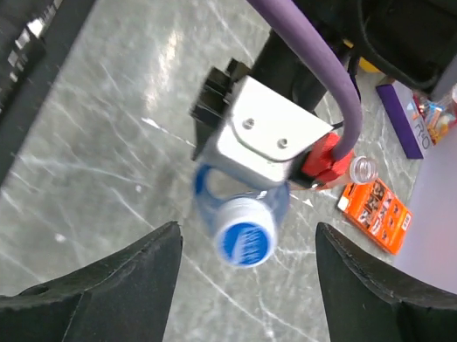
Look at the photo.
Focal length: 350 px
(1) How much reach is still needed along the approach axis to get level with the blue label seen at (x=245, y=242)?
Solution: 5 mm
